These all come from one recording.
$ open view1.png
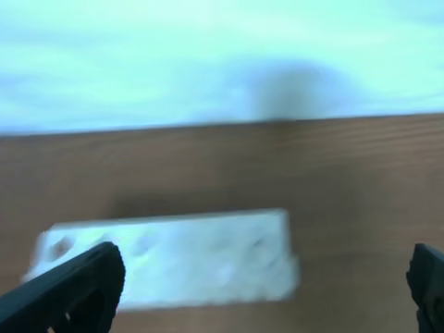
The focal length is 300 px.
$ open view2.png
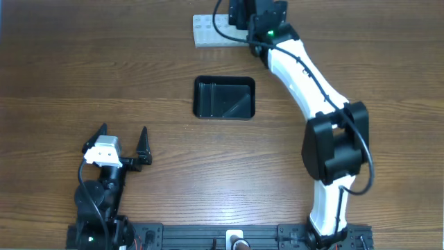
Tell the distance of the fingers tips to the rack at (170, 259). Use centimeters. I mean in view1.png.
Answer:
13.5
